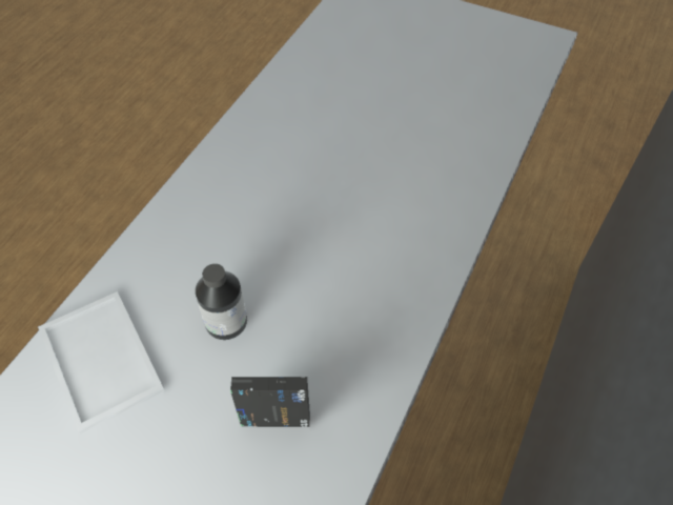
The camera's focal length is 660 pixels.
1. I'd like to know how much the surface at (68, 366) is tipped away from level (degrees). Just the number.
0
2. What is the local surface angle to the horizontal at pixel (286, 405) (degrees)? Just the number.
90
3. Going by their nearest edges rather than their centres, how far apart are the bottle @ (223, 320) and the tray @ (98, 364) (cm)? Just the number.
9
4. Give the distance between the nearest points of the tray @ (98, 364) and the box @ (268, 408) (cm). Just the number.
11
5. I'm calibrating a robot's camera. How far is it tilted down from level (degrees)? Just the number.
54
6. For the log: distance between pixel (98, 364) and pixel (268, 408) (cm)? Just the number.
27
